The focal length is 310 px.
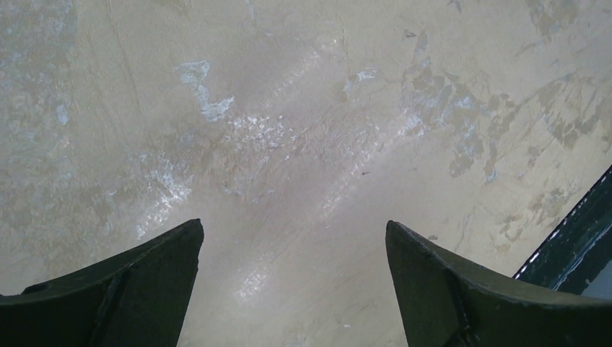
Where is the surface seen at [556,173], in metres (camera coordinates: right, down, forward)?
(0.339, -0.004, 0.423)

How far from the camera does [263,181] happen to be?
1.024 feet

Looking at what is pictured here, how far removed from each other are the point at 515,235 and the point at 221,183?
38.9 centimetres

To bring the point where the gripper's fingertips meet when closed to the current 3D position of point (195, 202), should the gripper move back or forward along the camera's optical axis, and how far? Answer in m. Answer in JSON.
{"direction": "forward", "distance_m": 0.148}

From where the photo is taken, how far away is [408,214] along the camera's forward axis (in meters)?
0.364

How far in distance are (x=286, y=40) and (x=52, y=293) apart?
0.285 meters

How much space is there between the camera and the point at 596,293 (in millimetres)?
464

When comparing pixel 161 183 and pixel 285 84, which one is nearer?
pixel 161 183

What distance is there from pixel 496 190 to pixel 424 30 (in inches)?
8.65

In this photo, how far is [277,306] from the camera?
33.3 centimetres

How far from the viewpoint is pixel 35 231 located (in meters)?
0.262

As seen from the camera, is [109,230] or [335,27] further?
[335,27]

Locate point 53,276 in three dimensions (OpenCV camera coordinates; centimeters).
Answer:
(-22.7, 8.8, 27.0)

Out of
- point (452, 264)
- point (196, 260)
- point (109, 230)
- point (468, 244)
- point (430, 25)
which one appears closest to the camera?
point (452, 264)

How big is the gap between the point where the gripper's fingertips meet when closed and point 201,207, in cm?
17.9

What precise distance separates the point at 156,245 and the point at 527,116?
454 millimetres

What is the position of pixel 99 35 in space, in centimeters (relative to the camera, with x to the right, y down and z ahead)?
(-17.8, -11.8, 25.8)

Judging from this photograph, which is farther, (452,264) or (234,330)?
(234,330)

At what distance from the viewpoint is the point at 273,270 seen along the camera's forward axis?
32.7cm

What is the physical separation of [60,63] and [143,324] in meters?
0.263

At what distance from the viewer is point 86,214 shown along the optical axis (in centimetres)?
27.2

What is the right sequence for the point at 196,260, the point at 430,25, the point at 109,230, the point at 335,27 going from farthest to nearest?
the point at 430,25
the point at 335,27
the point at 109,230
the point at 196,260

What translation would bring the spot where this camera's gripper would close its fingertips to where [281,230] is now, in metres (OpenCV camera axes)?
(-0.023, 0.032, 0.175)

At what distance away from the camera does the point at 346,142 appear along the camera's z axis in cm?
33.1

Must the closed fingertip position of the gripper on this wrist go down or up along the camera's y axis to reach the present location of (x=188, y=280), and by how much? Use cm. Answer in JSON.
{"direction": "down", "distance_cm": 1.9}

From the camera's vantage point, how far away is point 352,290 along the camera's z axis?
0.356m

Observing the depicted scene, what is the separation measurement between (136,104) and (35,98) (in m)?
0.075
